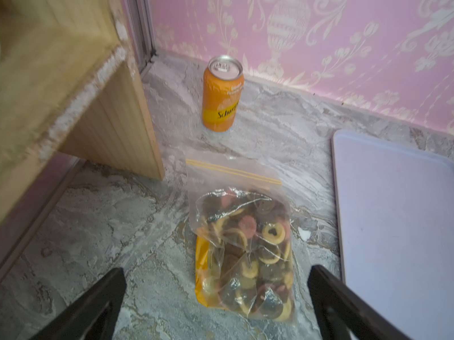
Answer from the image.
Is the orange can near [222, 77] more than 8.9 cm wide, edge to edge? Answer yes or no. No
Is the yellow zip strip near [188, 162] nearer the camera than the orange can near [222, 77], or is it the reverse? The orange can
